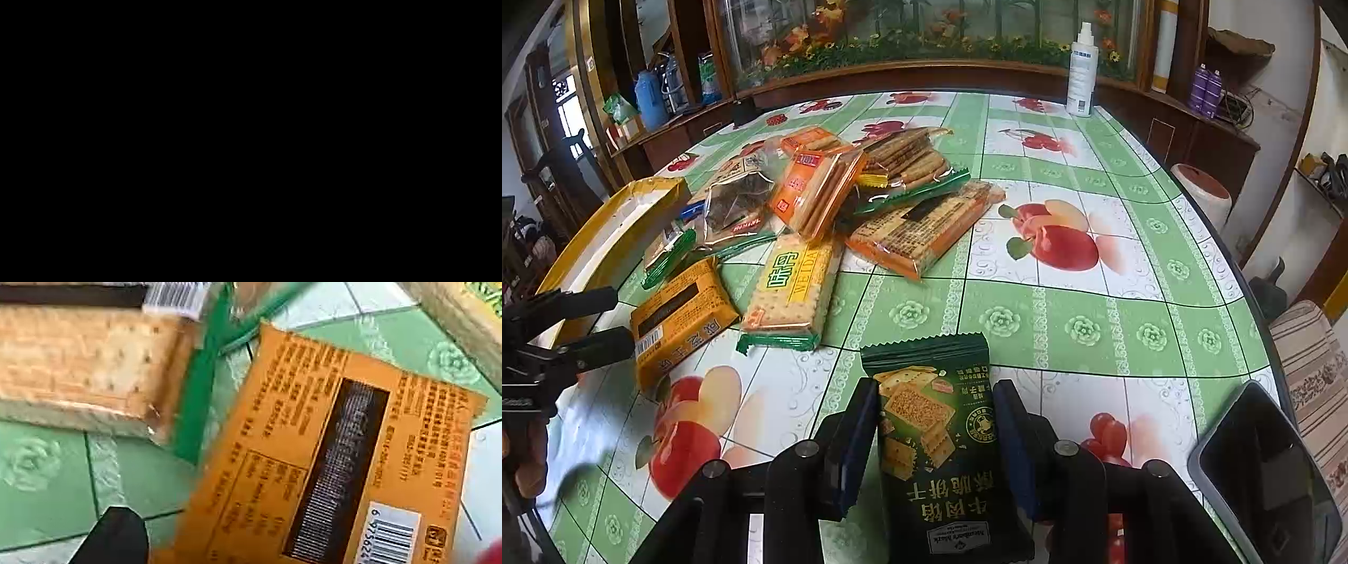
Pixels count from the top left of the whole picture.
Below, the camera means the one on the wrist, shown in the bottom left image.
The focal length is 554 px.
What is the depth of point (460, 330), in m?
0.199
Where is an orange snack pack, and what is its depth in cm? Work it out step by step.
Pixel: (326, 484)
Edge pixels: (207, 459), (452, 541)
Size in the image = sqrt((452 - 207)^2 + (541 - 459)^2) = 258 px
Real size: about 6.7 cm
Depth = focal length * real size / size in the image = 554 * 6.7 / 258 = 14.4 cm
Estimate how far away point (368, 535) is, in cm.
13.5
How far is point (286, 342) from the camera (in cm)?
17.1
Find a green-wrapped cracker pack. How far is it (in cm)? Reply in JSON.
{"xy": [66, 359], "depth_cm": 14.3}
